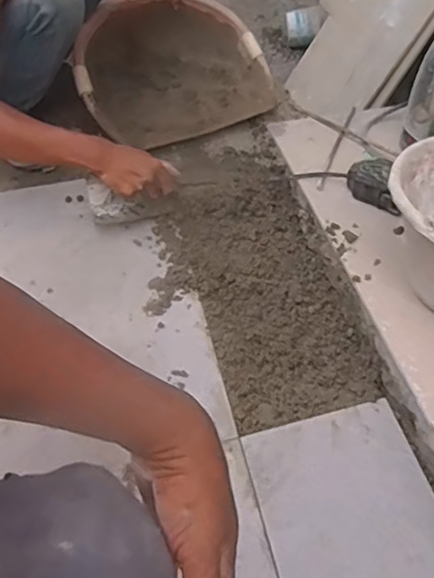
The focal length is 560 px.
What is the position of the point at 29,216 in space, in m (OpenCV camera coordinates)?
(-0.332, -0.131, 1.027)

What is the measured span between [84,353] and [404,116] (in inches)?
32.28

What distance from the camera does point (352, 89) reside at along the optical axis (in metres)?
1.15

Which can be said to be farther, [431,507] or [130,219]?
[130,219]

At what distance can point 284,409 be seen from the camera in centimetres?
74.2

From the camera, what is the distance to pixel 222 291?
2.863ft

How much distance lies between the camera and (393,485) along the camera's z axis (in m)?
0.66

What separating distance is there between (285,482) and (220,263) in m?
0.36

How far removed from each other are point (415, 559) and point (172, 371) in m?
0.37

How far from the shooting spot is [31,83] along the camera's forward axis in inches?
42.13

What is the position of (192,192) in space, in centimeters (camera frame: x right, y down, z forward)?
(-4.1, -16.9, 98.0)

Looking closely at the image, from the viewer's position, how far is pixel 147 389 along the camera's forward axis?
0.36 m

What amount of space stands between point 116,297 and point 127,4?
2.559 feet

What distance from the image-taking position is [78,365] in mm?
340

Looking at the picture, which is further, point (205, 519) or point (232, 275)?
point (232, 275)

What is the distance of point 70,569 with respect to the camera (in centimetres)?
28.0

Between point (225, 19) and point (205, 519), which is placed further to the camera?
point (225, 19)

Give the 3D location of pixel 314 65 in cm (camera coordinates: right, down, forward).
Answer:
(23.1, -52.9, 128.6)

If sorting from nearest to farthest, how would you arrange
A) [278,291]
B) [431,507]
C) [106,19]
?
1. [431,507]
2. [278,291]
3. [106,19]

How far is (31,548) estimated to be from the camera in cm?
28.6

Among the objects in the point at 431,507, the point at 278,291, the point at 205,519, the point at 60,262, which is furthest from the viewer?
the point at 60,262

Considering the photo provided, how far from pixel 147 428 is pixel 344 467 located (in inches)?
15.61

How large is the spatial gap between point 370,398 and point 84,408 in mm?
488
